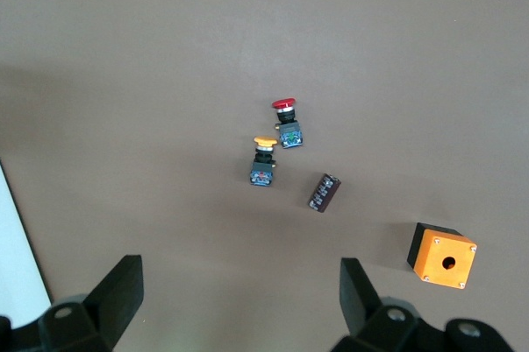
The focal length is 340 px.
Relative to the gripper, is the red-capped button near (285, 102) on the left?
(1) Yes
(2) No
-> 2
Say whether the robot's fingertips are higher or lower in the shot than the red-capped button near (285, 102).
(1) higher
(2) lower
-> 2
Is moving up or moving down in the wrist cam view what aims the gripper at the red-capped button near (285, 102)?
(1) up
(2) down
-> 1
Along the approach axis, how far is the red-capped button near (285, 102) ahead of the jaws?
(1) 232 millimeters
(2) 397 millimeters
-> 2
